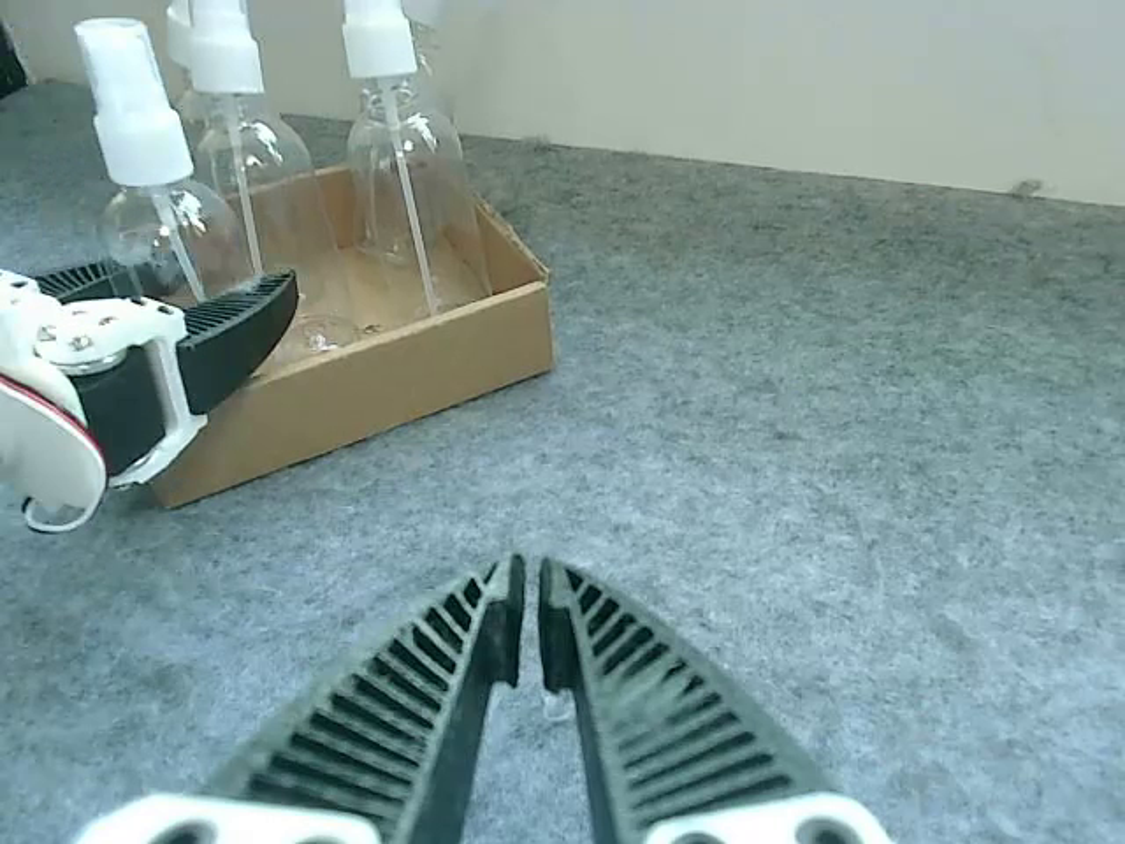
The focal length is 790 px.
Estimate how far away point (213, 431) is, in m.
0.263
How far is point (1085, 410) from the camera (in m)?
0.280
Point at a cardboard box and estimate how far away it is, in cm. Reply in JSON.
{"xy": [306, 408], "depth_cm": 27.4}
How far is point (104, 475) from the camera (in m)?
0.202
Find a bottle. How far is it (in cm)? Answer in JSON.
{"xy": [415, 206], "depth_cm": 29.1}
